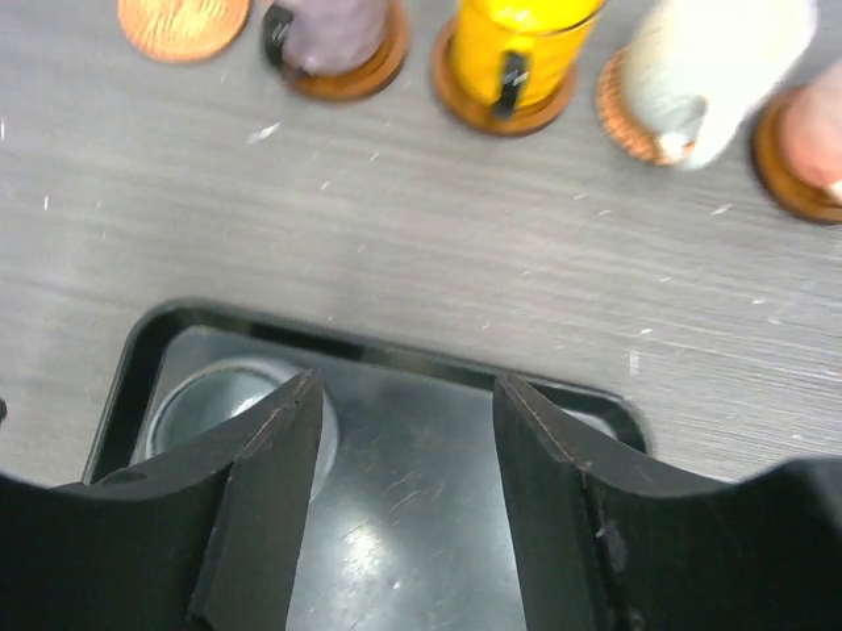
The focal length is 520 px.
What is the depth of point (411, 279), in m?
0.362
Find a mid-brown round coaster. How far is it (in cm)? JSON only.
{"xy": [530, 118], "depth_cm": 37.3}
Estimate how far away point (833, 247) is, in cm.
37.8
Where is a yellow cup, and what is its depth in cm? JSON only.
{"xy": [516, 46], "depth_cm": 30.1}
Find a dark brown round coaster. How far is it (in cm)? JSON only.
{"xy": [363, 82], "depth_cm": 37.4}
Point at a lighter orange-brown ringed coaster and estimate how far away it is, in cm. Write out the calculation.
Location: (176, 32)
Endpoints: (124, 31), (240, 31)
Apparent size = 240 − 124 = 116 px
Actual size ≈ 8.6 cm
Distance from the camera = focal length × actual size ÷ apparent size = 520 × 8.6 ÷ 116 = 38.6 cm
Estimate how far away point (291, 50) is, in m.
0.351
